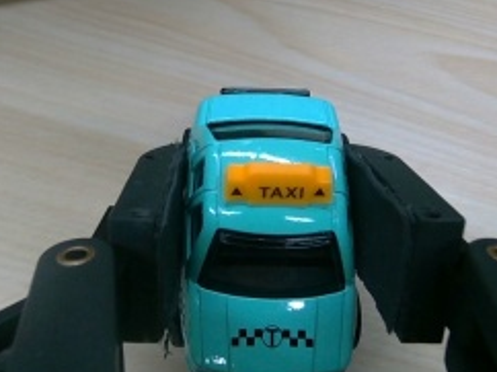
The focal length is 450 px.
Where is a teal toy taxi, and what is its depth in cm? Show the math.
Position in the image: (268, 296)
Opposite edges: (185, 237), (352, 237)
Size in pixels = 352 − 185 = 167 px
Physical size ≈ 2.8 cm
Depth = focal length × physical size ÷ size in pixels = 450 × 2.8 ÷ 167 = 7.5 cm
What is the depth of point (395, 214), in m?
0.07
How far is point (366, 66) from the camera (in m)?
0.16
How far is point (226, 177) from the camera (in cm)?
7.4
